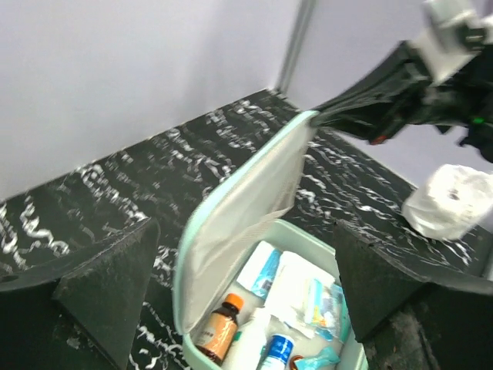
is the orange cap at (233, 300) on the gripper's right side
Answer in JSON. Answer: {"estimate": false}
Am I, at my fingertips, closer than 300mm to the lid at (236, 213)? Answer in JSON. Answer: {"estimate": true}
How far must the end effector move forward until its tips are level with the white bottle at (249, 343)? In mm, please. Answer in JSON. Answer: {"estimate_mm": 21}
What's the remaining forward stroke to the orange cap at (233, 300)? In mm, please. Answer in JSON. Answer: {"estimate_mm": 82}
